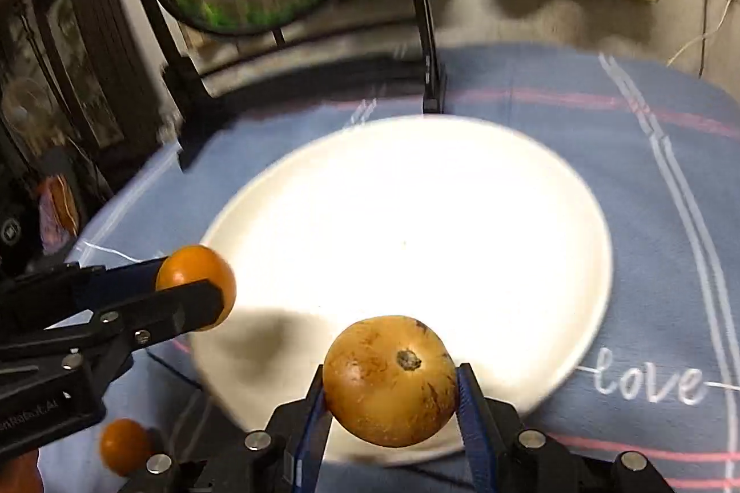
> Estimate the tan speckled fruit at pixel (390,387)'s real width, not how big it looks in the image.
4.2 centimetres.
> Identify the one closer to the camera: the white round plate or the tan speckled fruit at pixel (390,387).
The tan speckled fruit.
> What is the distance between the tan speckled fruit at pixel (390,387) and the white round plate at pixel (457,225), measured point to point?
14.9 centimetres.
